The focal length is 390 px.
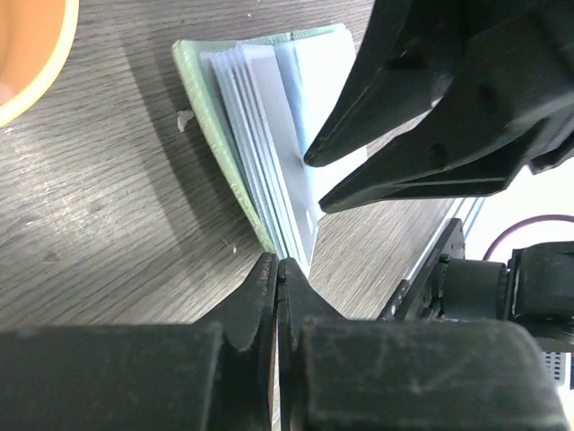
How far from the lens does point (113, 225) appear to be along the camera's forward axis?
134mm

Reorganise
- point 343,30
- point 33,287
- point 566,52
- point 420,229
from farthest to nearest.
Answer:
point 420,229
point 343,30
point 33,287
point 566,52

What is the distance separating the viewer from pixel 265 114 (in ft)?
0.50

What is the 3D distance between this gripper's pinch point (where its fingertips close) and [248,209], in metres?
0.02

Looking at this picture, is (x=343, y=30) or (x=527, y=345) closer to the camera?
(x=527, y=345)

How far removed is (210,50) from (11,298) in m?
0.11

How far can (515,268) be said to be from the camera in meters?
0.35

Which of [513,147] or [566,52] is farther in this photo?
[513,147]

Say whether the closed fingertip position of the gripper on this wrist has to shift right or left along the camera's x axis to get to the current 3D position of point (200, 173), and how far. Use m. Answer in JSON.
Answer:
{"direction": "left", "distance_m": 0.033}

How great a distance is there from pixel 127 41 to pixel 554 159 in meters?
0.16

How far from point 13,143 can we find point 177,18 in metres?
0.08

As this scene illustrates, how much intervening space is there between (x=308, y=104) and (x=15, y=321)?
0.15 meters

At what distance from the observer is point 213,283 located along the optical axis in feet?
0.56

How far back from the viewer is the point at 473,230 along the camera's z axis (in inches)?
21.69

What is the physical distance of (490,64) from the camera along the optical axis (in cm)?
8.4

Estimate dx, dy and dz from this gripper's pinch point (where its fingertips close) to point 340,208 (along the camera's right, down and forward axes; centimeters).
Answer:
(2.9, -2.2, 3.5)

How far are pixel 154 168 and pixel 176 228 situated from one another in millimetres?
25

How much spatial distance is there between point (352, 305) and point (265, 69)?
0.18 m

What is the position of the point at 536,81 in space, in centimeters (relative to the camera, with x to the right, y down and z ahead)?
(5.2, -2.8, 8.1)

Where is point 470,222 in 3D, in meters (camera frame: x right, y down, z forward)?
(0.252, 0.009, 0.534)

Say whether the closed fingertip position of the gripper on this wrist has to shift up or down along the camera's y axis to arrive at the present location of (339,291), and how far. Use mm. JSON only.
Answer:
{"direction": "down", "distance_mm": 32}

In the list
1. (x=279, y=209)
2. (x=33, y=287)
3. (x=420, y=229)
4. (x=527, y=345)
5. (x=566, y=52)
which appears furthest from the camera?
(x=420, y=229)

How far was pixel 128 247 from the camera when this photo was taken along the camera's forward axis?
139 millimetres

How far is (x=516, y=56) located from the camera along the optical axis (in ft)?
0.27

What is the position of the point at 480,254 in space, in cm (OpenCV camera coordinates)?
(28.9, 5.8, 57.9)

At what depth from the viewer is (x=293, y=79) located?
183 millimetres

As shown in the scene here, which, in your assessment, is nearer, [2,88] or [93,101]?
[2,88]
